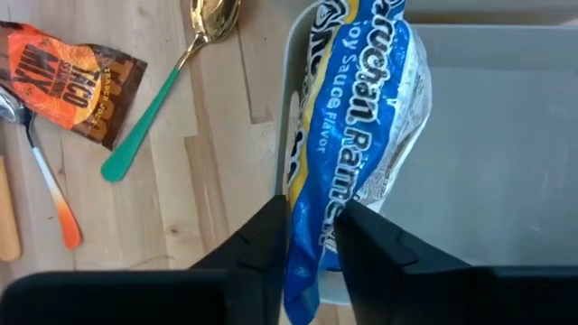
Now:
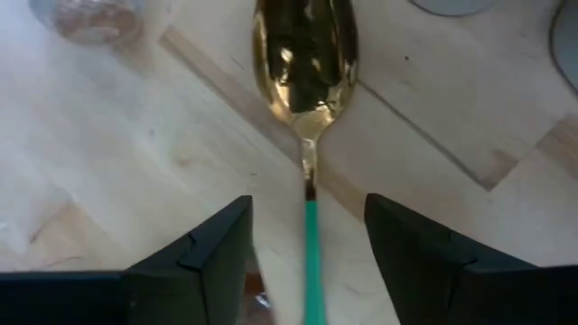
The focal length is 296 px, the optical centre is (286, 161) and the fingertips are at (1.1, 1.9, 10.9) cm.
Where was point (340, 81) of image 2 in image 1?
[230, 16]
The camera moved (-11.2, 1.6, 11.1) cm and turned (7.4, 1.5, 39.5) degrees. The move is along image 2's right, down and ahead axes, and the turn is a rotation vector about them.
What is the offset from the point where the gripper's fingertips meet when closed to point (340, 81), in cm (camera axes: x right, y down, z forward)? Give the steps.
In image 1: (230, 16)
Lens distortion: small
Corrected for the turn = (230, 16) rotated by (-7.4, -1.5, -39.5) degrees = (160, 125)
Parallax in x = 160 - 340 = -180 px
Pixels from centre = 160 - 286 = -126 px
Depth = (focal length × move right - pixels from centre × move ahead) / parallax = (296 × (-11.2) - (-126) × 11.1) / (-180) = (-3315.2 - (-1398.6)) / (-180) = -1916.6 / (-180) = 10.6 cm
Right of the camera = (x - centre x) × depth / focal length = (340 - 286) × 10.6 / 296 = 1.9 cm
Down from the camera = (y - centre y) × depth / focal length = (81 - 161) × 10.6 / 296 = -2.9 cm
Offset = (right, down, depth) - fingertips = (1.9, -2.9, 10.6) - (1.1, 1.9, 10.9) = (0.8, -4.8, -0.3) cm
Would closing now pinch that exact spot? no
